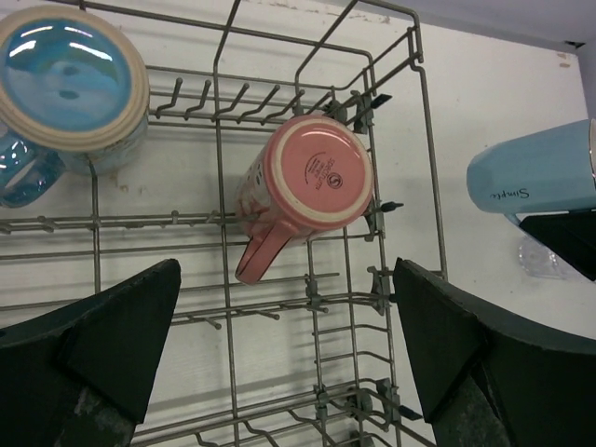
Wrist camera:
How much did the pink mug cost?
I can't tell the mug's price from the photo.

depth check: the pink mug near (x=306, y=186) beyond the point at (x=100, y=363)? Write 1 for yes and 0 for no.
1

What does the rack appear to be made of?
Metal wire

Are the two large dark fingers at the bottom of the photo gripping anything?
No, they are spread apart with nothing clamped between them.

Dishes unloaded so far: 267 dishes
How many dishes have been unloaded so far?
So far, 267 dishes have been unloaded.

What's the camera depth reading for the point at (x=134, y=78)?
21.6 cm

